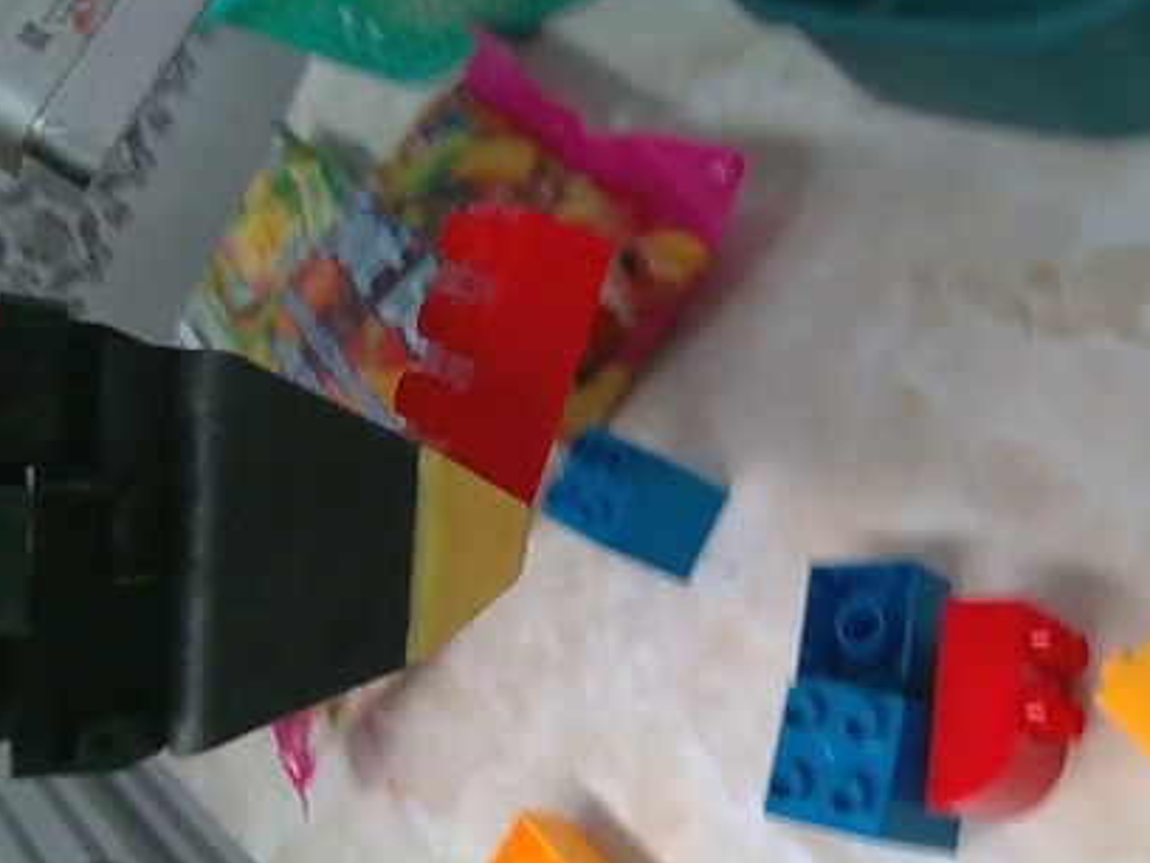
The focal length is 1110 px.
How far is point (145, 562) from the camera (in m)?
0.153
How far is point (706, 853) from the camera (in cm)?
30.8
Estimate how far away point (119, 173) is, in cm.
62.5
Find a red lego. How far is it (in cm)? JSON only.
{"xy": [1007, 712], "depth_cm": 23.5}
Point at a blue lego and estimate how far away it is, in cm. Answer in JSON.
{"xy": [638, 503], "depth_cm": 31.6}
